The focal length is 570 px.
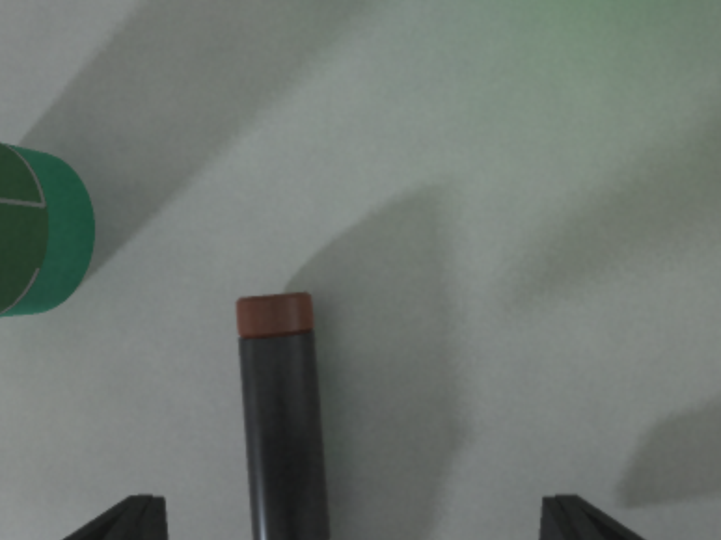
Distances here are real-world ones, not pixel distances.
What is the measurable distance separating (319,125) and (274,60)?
0.020 m

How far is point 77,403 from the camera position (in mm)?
154

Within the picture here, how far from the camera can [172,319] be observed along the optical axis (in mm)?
145

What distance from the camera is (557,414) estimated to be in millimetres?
116

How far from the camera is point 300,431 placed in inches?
4.67

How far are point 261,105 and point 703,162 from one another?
0.313 feet

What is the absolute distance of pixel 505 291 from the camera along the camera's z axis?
11.9cm

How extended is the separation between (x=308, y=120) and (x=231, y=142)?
0.068 ft

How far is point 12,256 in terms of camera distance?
0.130m

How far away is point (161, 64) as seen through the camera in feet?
0.478

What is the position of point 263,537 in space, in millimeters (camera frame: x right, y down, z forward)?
(-20, 55, 118)

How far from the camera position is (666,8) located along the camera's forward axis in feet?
0.359

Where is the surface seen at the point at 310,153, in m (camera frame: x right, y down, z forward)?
(-0.012, -0.027, 0.133)
